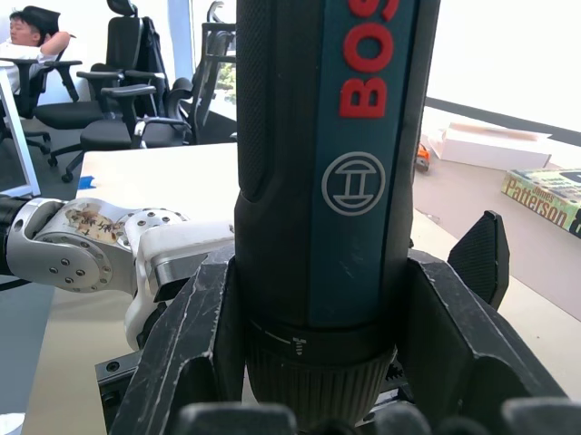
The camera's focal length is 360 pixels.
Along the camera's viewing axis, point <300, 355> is 0.074 meters out.
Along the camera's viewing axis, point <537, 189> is 0.463 meters out.
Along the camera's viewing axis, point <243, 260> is 0.074 meters out.
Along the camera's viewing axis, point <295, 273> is 0.068 meters out.
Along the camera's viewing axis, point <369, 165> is 0.063 meters out.
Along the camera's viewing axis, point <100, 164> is 0.555 meters out.
